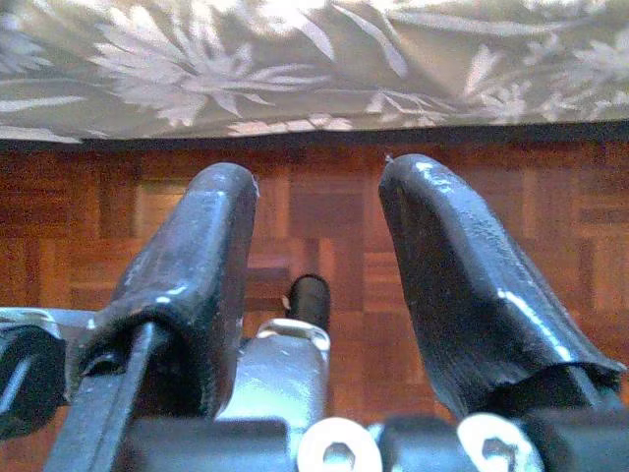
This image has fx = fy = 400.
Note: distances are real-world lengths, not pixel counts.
Question: Quick check: how far is pixel <237, 23> from pixel <609, 236>? Roughly is fine. Tell me briefly.
Answer: About 727 millimetres apart.

Question: Which is at a greater distance from the camera, pixel <237, 23> or pixel <360, 282>? Tell me briefly.
Answer: pixel <360, 282>

Question: Is distance camera to pixel <609, 236> smaller than 450 millimetres? (Y/N)
Answer: N

Question: Could you estimate how far pixel <96, 211> is from the camera? Roughly is fine. Answer in a sentence.
Answer: I'd estimate 698 millimetres.

Question: Compute the depth of pixel <314, 275> in camera coordinates. Roughly is fine. Answer in a sentence.
Answer: That's 688 millimetres.

Question: Estimate the distance between the camera and pixel <409, 163>. Roughly is fine. Answer in a sentence.
Answer: It's roughly 85 millimetres from the lens.

